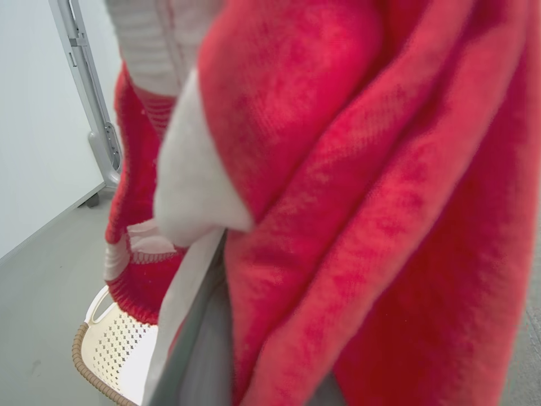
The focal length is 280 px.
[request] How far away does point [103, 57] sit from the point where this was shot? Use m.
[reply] It's about 0.761m away.
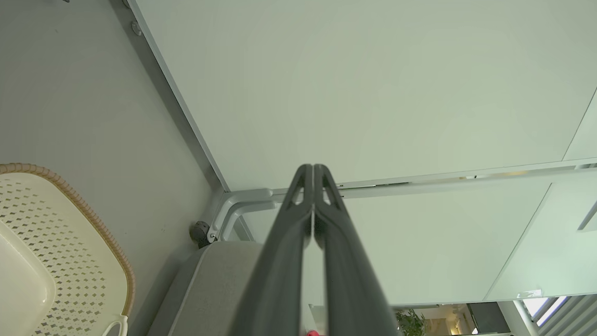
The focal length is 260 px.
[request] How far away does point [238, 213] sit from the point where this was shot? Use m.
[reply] It's about 1.005m away.
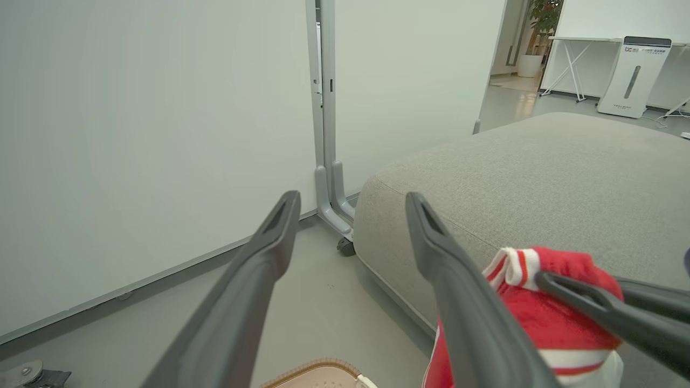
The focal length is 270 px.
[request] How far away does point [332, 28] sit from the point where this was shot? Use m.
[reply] It's about 0.715m away.
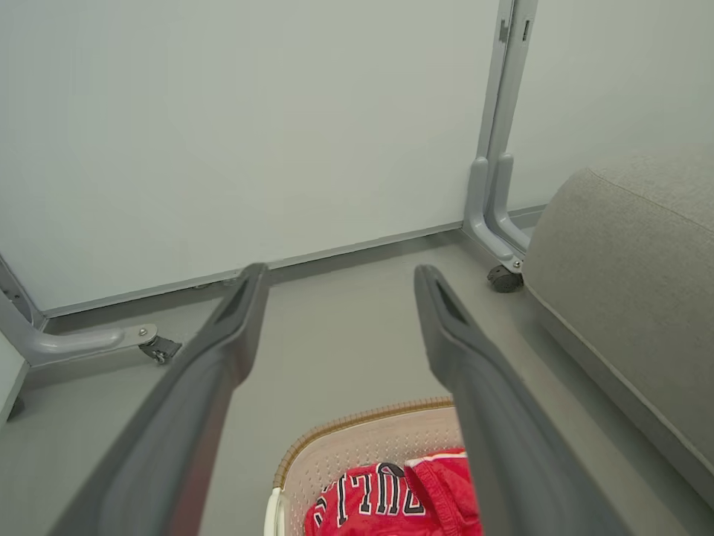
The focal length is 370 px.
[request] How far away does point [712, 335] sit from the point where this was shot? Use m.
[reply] It's about 0.388m away.
